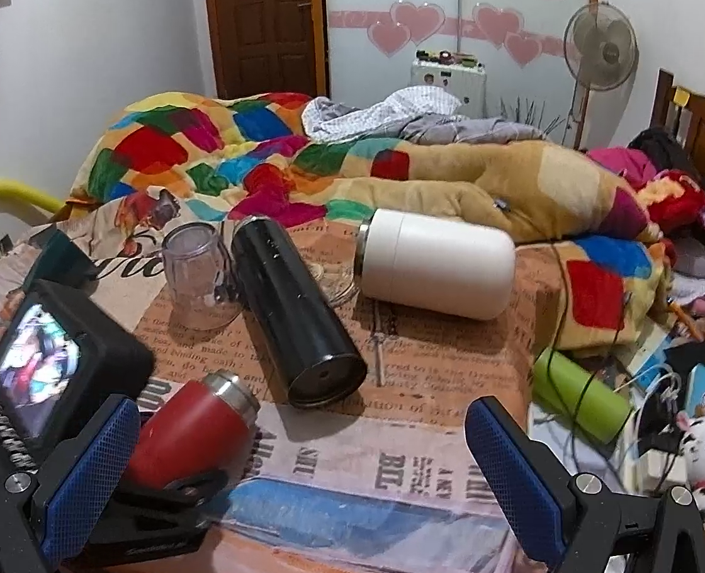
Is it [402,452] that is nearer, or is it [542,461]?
[542,461]

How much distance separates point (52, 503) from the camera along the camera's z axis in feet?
0.182

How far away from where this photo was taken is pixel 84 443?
0.252 feet

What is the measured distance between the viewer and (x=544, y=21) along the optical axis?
5.132 ft

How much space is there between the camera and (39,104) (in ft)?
3.596

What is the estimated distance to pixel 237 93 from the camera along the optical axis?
2.651 meters

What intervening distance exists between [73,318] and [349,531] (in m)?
0.212

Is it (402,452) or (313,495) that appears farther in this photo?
(402,452)

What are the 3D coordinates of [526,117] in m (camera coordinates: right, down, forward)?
(1.015, -0.945, 1.910)

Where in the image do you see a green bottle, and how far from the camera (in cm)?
[581,391], 43.7 cm

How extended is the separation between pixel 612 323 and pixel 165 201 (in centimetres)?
76.0

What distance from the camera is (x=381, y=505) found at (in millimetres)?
238

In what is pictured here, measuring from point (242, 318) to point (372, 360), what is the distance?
133mm

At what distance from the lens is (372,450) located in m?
0.270

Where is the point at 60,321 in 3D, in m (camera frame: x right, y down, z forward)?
(-0.115, 0.014, 0.123)

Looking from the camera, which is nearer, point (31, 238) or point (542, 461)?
point (542, 461)

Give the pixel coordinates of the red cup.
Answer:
[191,432]

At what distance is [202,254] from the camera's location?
0.316 metres

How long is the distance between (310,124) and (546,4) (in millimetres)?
1675
